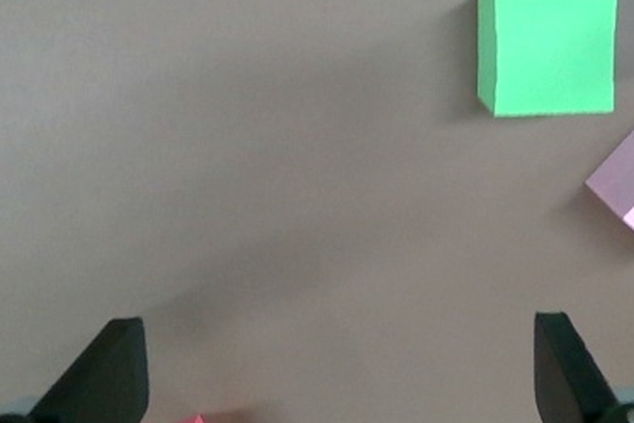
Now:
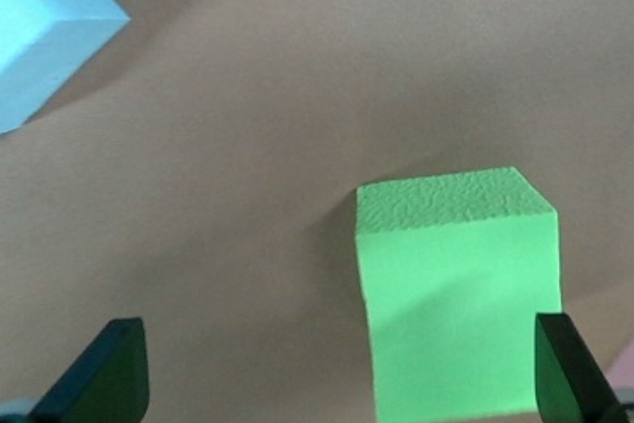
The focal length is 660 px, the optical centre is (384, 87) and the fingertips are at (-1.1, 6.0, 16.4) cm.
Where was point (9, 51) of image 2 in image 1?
out of view
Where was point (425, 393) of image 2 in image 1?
[525, 97]
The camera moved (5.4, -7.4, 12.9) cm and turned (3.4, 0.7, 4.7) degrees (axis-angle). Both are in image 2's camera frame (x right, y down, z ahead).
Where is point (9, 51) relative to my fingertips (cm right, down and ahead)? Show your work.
Same point in image 1: out of view, so can't triangulate
Estimated depth ~ 18.3 cm
Right of the camera = (x - centre x) * depth / focal length = (9 - 384) * 18.3 / 660 = -10.4 cm
Down from the camera = (y - centre y) * depth / focal length = (51 - 87) * 18.3 / 660 = -1.0 cm
From the fingertips = (right, down, depth) - fingertips = (-10.4, -1.0, 18.3) - (-1.1, 6.0, 16.4) = (-9.3, -7.0, 1.9) cm
Is that point where the fingertips would close? no
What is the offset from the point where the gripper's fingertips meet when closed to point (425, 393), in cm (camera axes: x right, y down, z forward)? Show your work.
Same point in image 1: (525, 97)
Lens distortion: small
With the camera's turn undone = (525, 97) rotated by (-3.4, -0.7, -4.7) degrees = (519, 125)
Parallax in y = 125 - 393 = -268 px
Pixels from centre = 125 - 87 = 38 px
Depth = (focal length * move down - pixels from centre * move ahead) / parallax = (660 * (-7.4) - 38 * 12.9) / (-268) = (-4884 - 490.2) / (-268) = -5374.2 / (-268) = 20.1 cm
Right of the camera = (x - centre x) * depth / focal length = (425 - 384) * 20.1 / 660 = 1.2 cm
Down from the camera = (y - centre y) * depth / focal length = (393 - 87) * 20.1 / 660 = 9.3 cm
From the fingertips = (right, down, depth) - fingertips = (1.2, 9.3, 20.1) - (-1.1, 6.0, 16.4) = (2.3, 3.3, 3.7) cm
Is that point where the fingertips would close? no
